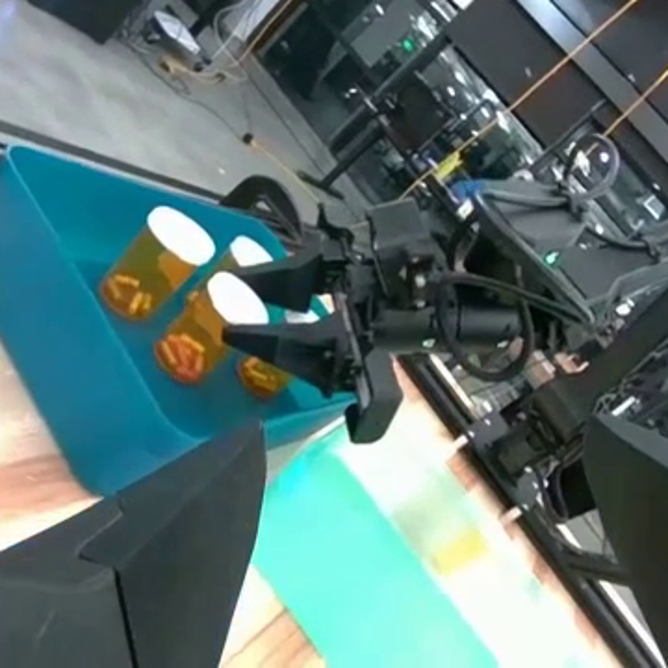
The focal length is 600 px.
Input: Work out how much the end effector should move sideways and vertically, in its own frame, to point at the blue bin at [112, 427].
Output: You'd move 0.129 m left and 0.077 m down.
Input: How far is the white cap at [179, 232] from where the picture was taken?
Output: 0.394 m from the camera.
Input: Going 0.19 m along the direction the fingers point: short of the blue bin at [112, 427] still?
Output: no
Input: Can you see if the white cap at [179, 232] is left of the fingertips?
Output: yes
